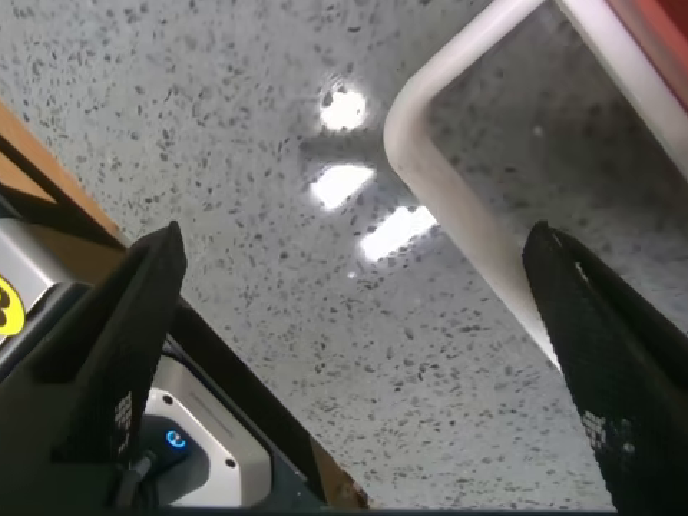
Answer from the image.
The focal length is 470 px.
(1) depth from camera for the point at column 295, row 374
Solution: Around 210 mm.
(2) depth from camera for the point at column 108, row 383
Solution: Around 80 mm.
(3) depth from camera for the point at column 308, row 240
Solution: Around 176 mm.
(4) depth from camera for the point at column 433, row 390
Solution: Around 190 mm.
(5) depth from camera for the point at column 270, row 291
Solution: Around 193 mm.
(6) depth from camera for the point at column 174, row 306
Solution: Around 115 mm.
